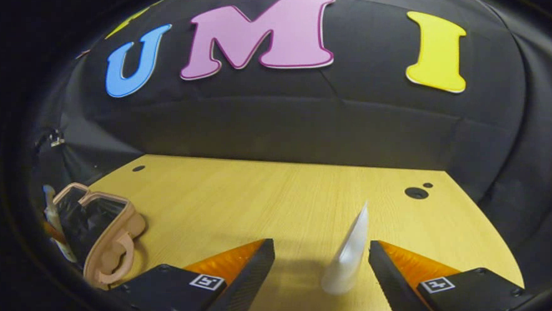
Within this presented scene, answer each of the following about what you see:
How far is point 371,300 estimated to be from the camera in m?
0.124

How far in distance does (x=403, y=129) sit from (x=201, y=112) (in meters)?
0.565

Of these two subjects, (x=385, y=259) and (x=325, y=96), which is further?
(x=325, y=96)

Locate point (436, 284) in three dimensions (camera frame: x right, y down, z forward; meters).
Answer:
(0.071, 0.067, 0.040)

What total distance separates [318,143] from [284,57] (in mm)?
275

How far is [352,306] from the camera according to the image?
12.3cm

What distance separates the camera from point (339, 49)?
1.134 feet

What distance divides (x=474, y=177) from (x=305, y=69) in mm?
706

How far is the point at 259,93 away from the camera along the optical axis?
0.457 m

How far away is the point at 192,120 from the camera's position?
0.535 metres

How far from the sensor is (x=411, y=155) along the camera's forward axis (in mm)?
430

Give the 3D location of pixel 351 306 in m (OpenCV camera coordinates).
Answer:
(0.068, 0.181, 0.124)

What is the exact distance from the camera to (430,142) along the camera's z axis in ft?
1.286

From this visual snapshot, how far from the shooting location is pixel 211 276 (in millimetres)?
74

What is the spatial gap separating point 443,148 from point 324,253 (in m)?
0.487

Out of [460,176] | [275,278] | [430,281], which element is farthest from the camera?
[460,176]

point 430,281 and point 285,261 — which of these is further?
point 285,261

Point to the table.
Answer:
[271, 204]
